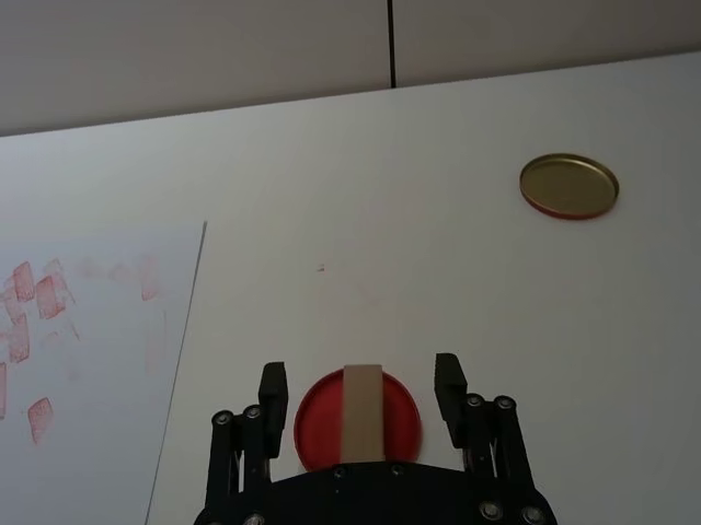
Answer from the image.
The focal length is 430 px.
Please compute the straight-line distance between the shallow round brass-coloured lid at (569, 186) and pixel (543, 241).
51 millimetres
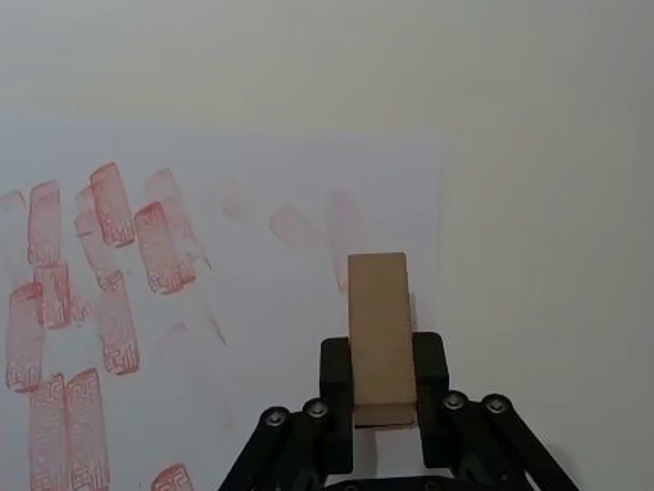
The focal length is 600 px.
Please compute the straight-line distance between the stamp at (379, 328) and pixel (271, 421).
40 millimetres
